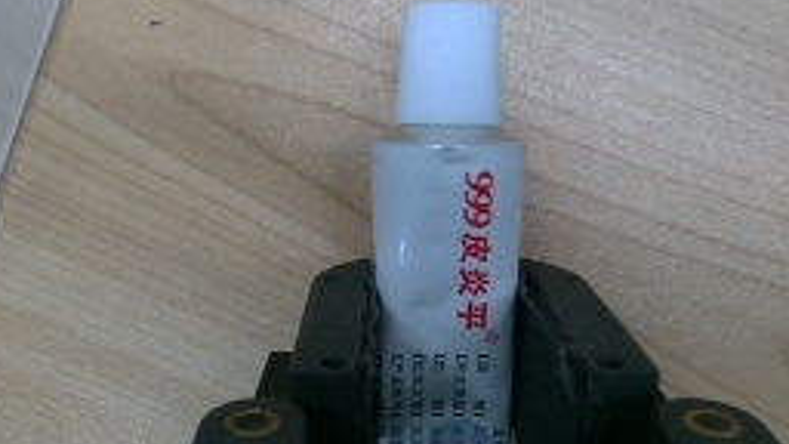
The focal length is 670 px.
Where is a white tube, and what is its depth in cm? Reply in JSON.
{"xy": [448, 161], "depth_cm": 7.5}
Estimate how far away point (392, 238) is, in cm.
7.9
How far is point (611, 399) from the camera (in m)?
0.068
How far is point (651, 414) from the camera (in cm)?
6.9
